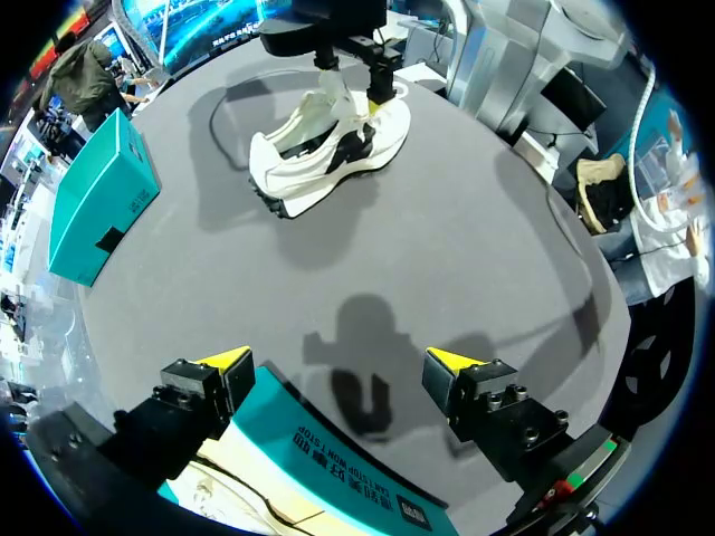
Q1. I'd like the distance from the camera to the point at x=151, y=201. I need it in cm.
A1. 34.1 cm, roughly.

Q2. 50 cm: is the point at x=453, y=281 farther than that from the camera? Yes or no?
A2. No.

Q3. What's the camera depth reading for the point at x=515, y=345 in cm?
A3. I'd say 27.1 cm.

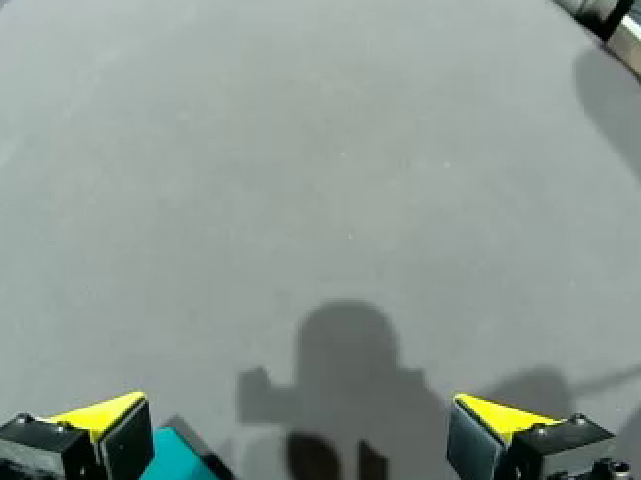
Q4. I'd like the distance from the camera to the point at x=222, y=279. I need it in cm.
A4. 29.7 cm, roughly.

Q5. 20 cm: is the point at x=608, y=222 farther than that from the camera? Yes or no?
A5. Yes.

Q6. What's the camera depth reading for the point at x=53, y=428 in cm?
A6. I'd say 7.0 cm.

